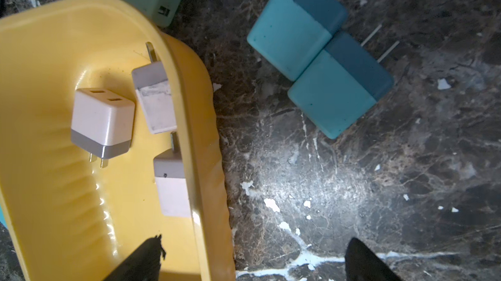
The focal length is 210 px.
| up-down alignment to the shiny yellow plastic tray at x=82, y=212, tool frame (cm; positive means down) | 7.6 |
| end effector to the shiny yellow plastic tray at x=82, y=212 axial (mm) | 85 |
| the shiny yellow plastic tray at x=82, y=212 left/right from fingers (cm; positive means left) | 16.6 |
